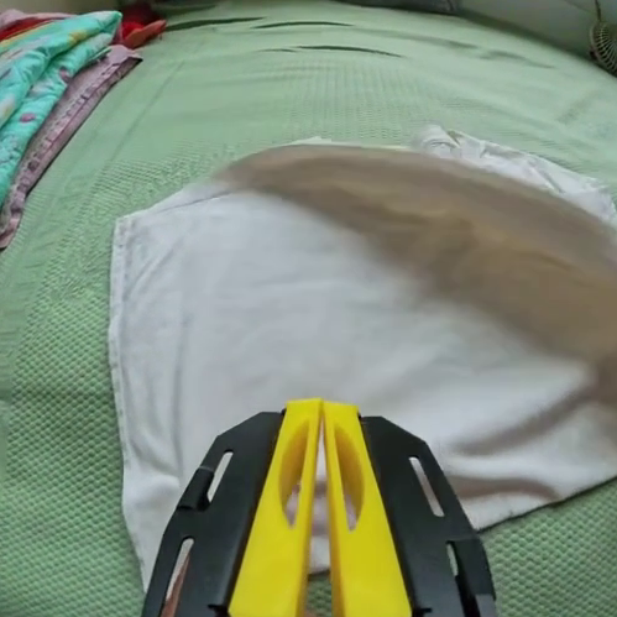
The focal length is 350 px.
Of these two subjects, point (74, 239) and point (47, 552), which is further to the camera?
point (74, 239)

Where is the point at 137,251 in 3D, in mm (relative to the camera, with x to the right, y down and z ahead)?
(-169, -65, 335)

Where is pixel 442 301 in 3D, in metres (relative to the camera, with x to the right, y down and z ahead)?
(0.115, -0.011, 0.296)

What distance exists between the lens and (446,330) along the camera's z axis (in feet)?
0.920

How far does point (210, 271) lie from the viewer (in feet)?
1.011

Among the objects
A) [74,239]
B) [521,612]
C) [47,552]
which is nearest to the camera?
[521,612]

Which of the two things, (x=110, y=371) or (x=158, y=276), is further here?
(x=158, y=276)

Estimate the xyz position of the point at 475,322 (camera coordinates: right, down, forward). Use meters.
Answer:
(0.144, 0.005, 0.285)

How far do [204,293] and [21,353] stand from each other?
0.707 feet

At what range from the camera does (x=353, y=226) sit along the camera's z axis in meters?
0.331

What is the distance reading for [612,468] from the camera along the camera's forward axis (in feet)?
0.711

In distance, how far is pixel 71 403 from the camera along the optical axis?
0.870 ft

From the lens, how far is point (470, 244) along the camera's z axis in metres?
0.322

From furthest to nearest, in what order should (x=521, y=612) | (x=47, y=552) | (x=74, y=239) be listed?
(x=74, y=239) > (x=47, y=552) > (x=521, y=612)

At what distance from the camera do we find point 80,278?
13.33 inches

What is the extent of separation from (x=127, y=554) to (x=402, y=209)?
38.9cm

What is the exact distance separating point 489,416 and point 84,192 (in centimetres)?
54.5

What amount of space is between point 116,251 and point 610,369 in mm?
510

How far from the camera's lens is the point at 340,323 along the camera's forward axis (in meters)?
0.283

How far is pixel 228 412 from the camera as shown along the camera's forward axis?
0.250 metres

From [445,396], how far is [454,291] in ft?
0.332

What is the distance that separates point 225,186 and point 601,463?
46.2 centimetres
